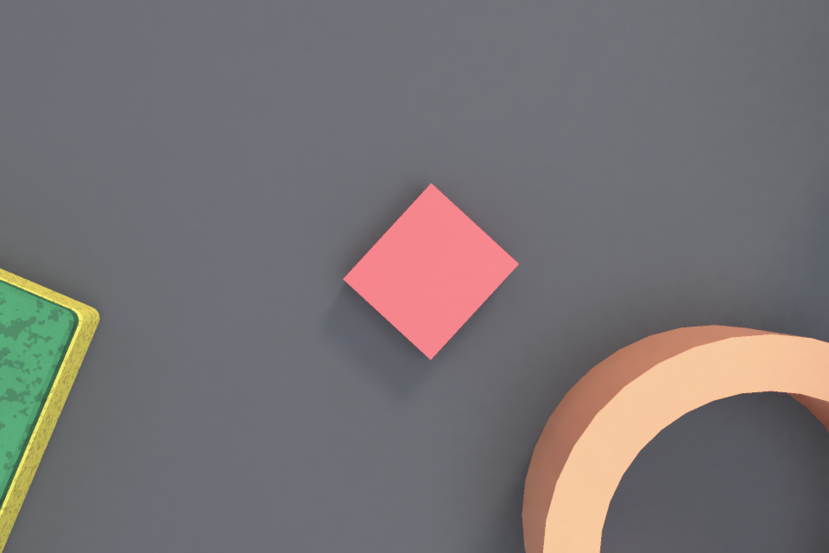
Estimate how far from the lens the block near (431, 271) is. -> about 285 mm
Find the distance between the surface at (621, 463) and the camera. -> about 253 mm
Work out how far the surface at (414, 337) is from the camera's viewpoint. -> about 285 mm
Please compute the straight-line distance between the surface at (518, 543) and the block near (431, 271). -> about 77 mm
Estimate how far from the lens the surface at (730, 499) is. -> about 301 mm
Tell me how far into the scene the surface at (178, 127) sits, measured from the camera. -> about 301 mm
